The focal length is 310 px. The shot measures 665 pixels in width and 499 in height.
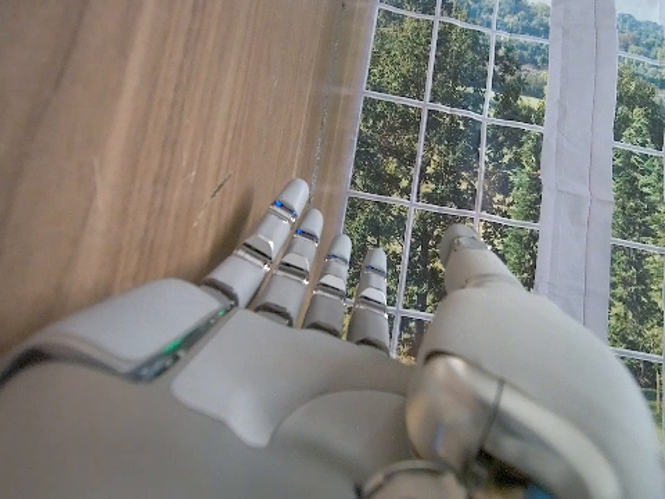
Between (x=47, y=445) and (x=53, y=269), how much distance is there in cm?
4.9

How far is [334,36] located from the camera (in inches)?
13.93

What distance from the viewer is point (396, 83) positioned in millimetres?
652

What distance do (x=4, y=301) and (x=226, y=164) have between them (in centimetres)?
10.1

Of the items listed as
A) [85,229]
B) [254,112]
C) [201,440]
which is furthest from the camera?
[254,112]

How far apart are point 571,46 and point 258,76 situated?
0.824 m

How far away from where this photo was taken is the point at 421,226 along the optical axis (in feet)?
1.995

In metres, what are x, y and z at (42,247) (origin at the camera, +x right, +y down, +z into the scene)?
(-0.069, 0.000, 0.078)

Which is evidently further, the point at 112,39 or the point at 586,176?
the point at 586,176

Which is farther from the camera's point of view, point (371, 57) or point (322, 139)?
point (371, 57)

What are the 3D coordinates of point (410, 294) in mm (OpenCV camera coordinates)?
(153, 81, 589)

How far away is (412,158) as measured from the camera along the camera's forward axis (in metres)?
0.627

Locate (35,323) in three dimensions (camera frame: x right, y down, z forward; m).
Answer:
(-0.072, 0.017, 0.079)

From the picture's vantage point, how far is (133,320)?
6.6 cm

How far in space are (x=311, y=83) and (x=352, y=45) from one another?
0.805 feet

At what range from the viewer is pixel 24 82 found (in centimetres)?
7.0

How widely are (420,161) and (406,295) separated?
25.3 cm

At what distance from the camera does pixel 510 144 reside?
0.633 m

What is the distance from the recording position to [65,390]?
5.3cm

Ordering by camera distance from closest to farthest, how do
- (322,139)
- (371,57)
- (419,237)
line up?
(322,139), (419,237), (371,57)

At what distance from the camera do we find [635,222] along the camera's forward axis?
0.599 m

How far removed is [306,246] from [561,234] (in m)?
0.649

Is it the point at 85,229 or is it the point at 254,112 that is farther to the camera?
the point at 254,112
